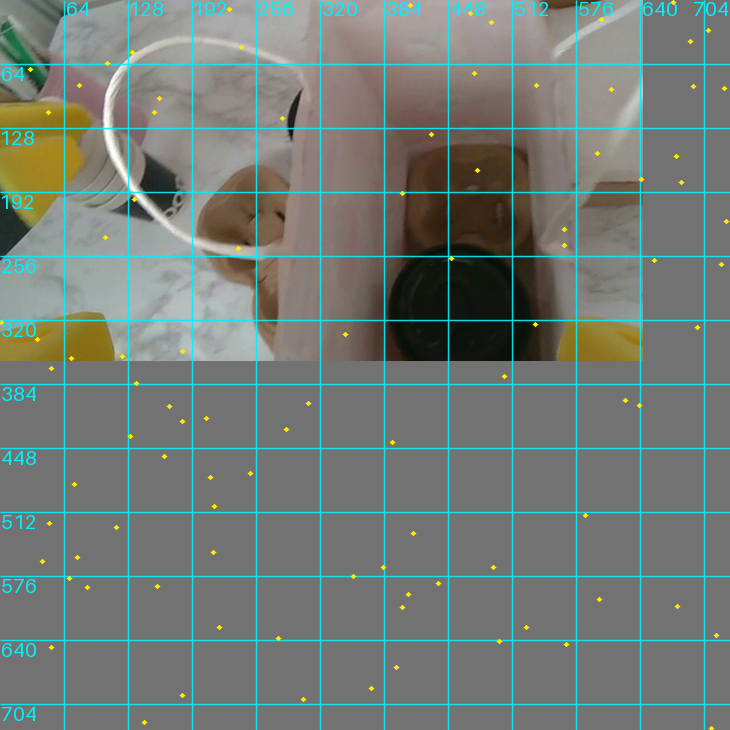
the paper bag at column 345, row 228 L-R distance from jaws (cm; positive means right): 0.6
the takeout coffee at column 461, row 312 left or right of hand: right
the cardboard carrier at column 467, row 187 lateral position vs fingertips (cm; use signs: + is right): 12.7
